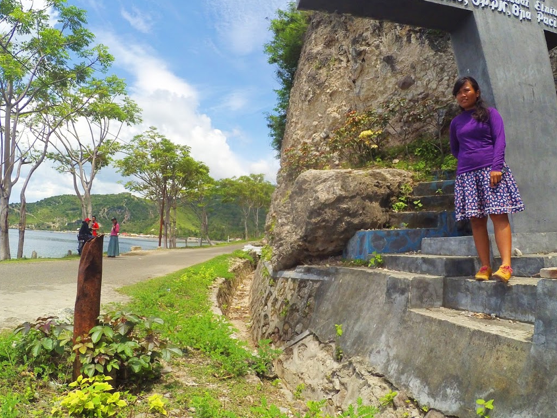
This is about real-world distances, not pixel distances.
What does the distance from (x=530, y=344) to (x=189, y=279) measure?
806cm

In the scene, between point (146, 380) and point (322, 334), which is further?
point (322, 334)

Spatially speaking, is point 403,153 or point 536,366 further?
point 403,153

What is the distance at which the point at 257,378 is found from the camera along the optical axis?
14.9ft

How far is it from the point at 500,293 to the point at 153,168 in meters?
26.1

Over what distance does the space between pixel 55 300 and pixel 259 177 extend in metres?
37.6

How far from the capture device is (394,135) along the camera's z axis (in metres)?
9.22

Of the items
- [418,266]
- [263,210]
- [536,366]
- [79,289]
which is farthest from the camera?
[263,210]

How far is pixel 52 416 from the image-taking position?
3.07 m

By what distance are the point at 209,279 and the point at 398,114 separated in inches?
215

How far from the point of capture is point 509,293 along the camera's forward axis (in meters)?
3.26

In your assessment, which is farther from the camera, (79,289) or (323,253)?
(323,253)

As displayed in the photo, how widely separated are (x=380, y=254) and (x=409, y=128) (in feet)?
16.0

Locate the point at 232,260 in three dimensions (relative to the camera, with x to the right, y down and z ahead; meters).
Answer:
(-1.54, 1.70, 15.54)

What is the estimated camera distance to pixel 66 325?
3906 mm

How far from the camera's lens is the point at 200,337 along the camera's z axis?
507cm

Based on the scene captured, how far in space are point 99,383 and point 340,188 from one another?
3.25 meters

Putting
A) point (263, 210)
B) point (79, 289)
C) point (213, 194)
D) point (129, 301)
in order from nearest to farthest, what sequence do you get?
point (79, 289), point (129, 301), point (213, 194), point (263, 210)

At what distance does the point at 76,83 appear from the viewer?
691 inches

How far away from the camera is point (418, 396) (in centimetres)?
327

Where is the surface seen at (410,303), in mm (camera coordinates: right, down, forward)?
(1065, 751, 3728)

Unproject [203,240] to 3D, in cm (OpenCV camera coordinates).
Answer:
(-724, 295, 4514)

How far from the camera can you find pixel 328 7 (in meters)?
5.14
